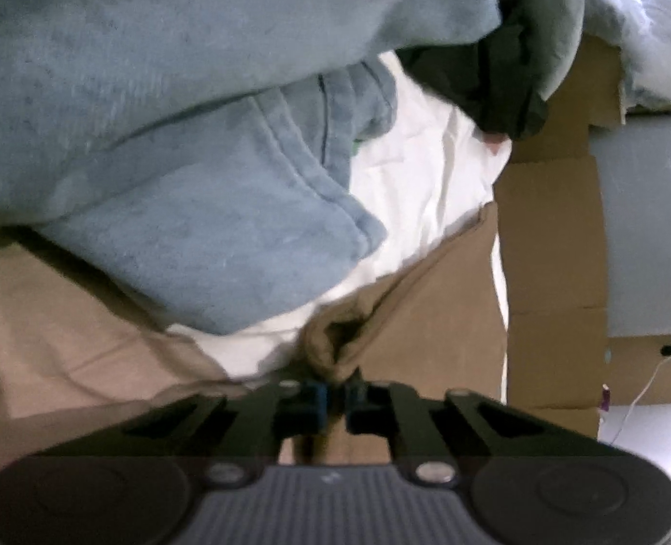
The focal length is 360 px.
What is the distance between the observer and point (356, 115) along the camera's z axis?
15.8cm

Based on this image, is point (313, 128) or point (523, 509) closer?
point (523, 509)

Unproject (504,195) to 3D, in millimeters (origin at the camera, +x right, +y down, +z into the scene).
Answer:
(315, -145, 603)

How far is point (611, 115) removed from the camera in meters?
0.46

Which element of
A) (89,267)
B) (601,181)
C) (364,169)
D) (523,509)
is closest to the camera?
(523,509)

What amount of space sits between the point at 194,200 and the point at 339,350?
0.301 feet

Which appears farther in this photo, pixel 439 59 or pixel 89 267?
pixel 439 59

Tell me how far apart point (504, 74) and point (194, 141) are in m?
0.32

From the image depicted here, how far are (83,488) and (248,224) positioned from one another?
2.91 inches

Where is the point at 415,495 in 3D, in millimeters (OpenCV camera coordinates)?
(14, 37, 50)

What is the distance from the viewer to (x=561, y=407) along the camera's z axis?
0.56 meters

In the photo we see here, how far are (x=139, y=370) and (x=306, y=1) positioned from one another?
0.341ft

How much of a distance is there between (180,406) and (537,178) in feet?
2.18

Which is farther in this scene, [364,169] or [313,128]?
[364,169]

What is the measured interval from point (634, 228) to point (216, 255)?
27.54 inches

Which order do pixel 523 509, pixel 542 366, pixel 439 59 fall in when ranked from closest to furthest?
pixel 523 509 < pixel 439 59 < pixel 542 366

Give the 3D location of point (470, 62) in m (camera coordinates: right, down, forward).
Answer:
(0.123, -0.192, 0.267)

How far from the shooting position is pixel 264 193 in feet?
0.33

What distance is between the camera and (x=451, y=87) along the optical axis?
10.85 inches

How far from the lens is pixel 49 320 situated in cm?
7.0

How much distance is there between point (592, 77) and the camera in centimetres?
47.6

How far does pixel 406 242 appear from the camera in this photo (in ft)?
0.71

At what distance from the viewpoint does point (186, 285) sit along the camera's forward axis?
74 mm
